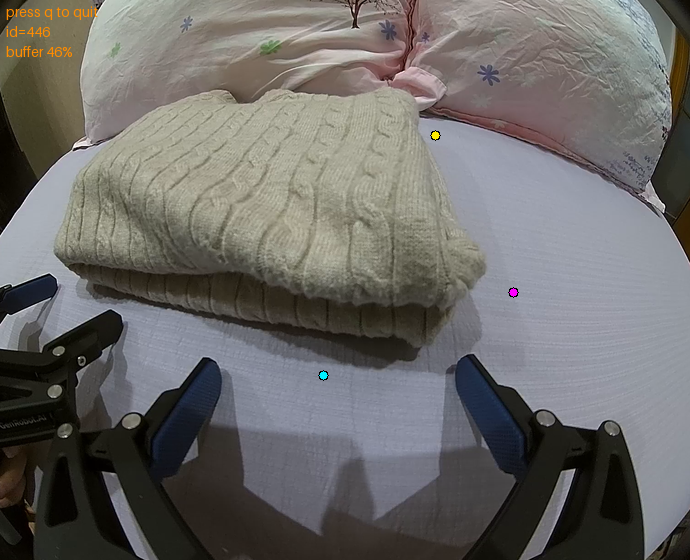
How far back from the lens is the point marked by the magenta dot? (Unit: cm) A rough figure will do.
13
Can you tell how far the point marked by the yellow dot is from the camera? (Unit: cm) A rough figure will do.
23
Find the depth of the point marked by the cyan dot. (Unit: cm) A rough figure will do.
11
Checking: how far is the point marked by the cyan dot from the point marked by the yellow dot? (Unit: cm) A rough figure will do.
23
